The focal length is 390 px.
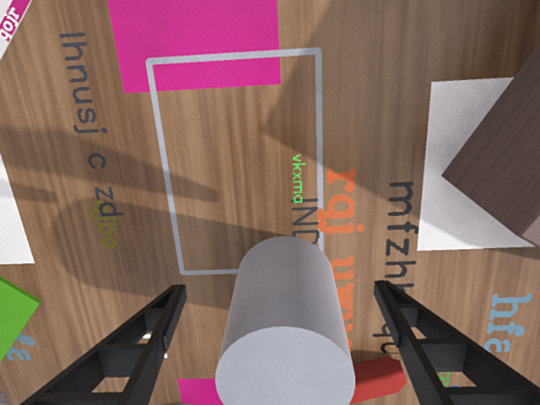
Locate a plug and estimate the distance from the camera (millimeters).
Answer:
(377,379), 195 millimeters

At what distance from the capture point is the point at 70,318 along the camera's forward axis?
207 millimetres

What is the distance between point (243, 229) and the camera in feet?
0.60

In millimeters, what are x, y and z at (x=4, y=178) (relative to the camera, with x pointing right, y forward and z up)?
(-123, 179, 11)

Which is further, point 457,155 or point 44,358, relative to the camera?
point 44,358

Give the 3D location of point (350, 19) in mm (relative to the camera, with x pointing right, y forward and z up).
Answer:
(31, 150, 71)

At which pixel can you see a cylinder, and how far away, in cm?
(285, 331), 12.4 cm

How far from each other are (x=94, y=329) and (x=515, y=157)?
0.21 meters

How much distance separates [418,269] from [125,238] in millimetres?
143

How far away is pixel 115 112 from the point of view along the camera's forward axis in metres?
0.17

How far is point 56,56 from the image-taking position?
6.27 inches

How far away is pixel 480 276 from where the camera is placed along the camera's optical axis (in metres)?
0.19

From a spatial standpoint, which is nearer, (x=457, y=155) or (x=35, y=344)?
(x=457, y=155)

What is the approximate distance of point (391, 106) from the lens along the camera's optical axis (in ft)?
0.53

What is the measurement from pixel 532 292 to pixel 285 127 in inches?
5.73

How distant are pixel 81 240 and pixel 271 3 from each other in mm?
138

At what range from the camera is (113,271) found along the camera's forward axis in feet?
0.64

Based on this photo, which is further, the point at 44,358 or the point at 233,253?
the point at 44,358

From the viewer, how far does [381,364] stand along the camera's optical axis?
0.20 meters
